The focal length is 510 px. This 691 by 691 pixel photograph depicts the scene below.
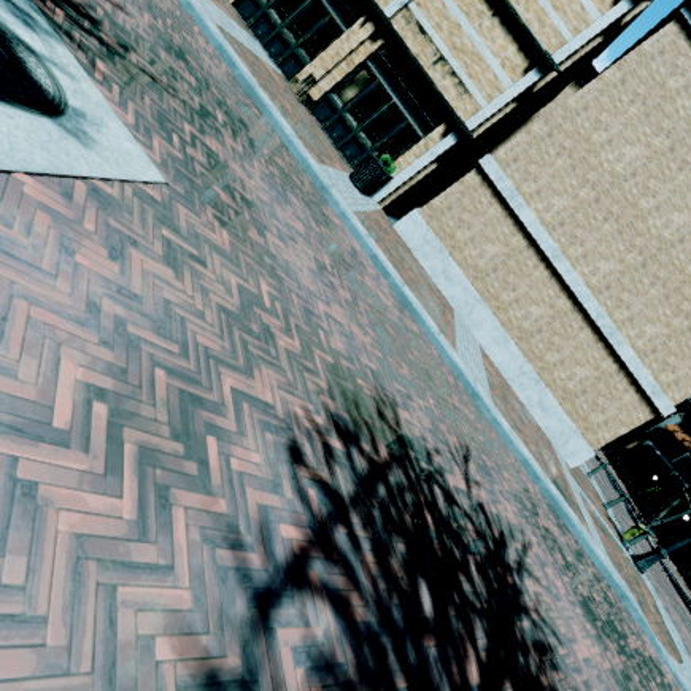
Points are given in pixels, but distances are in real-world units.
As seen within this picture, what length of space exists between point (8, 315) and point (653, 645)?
12.7 metres

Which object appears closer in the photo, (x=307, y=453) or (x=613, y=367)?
(x=307, y=453)

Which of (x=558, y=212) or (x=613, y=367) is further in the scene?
(x=613, y=367)

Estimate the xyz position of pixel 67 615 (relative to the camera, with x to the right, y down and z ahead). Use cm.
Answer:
(-92, 88, 183)

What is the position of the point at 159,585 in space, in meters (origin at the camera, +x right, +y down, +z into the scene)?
(-0.74, 0.94, 2.17)

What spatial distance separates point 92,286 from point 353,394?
2802mm

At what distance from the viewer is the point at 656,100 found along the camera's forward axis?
13.1m

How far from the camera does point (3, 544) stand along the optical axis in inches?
69.8

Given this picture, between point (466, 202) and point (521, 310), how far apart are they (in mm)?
3687

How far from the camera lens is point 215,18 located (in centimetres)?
1042

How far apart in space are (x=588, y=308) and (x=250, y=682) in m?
14.9

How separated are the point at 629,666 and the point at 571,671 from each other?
321 cm

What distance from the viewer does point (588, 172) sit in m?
13.9

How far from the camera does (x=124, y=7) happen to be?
19.9ft

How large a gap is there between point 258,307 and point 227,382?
3.78 feet

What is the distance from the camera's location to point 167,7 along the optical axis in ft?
26.2

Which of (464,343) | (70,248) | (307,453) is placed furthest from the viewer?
(464,343)

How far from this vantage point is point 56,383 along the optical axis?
7.42 ft

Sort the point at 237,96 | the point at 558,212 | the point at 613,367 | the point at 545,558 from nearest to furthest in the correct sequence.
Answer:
1. the point at 545,558
2. the point at 237,96
3. the point at 558,212
4. the point at 613,367

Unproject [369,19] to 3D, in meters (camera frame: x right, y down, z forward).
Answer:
(0.70, -9.53, 13.80)

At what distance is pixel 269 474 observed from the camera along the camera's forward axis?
10.5 ft

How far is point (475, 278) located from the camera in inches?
603

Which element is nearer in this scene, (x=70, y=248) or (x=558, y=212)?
(x=70, y=248)
